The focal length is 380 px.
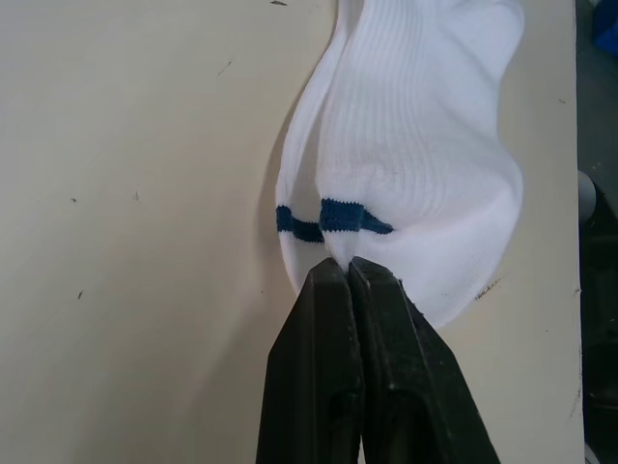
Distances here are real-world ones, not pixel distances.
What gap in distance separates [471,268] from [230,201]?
0.081 meters

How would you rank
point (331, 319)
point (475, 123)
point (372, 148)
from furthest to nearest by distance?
point (475, 123) > point (372, 148) > point (331, 319)

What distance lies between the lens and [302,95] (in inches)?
5.51

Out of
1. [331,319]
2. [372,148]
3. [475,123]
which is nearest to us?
[331,319]

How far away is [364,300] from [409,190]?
0.162 ft

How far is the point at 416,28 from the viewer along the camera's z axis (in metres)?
0.157

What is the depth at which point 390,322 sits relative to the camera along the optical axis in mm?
66

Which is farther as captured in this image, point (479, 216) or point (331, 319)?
point (479, 216)

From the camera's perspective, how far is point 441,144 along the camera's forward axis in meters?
0.130

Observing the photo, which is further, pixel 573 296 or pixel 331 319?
pixel 573 296

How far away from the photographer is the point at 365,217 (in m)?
0.106

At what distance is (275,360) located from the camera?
0.210 feet

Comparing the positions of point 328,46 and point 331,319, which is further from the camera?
point 328,46

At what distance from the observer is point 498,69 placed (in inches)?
7.50

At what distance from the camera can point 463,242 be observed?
0.120m

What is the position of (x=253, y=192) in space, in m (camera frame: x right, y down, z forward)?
(-0.019, -0.013, 0.128)

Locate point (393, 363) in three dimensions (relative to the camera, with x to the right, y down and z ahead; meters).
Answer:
(0.013, 0.021, 0.059)

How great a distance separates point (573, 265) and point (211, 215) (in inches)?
6.36

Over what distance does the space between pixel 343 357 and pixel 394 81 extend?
0.115 m

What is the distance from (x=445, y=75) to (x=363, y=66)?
42 millimetres

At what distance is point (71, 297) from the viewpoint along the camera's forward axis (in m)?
0.107

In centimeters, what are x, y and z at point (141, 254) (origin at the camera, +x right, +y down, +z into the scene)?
(-5.1, 0.7, 11.5)
